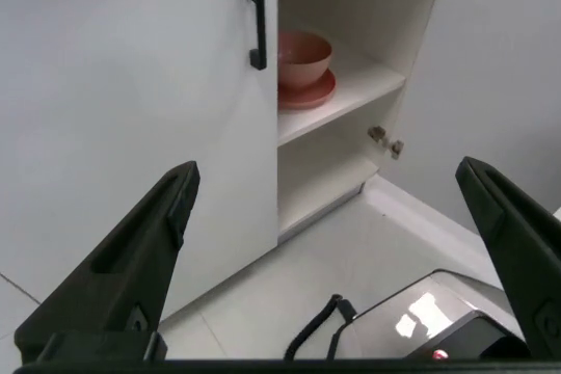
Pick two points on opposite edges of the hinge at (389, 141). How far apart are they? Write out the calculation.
Real span ~ 9.8 cm
Opposite edges: (373, 127), (400, 152)
Span in the image = sqrt((400 - 373)**2 + (152 - 127)**2) = 37 px
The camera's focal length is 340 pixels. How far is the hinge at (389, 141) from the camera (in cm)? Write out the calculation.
Distance from the camera = focal length * real span / span in the image = 340 * 9.8 / 37 = 90.1 cm
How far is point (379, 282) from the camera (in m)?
0.884
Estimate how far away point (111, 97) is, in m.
0.340
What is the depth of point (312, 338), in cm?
78.1
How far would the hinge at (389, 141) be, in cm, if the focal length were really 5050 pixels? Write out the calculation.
Distance from the camera = focal length * real span / span in the image = 5050 * 9.8 / 37 = 1337.6 cm
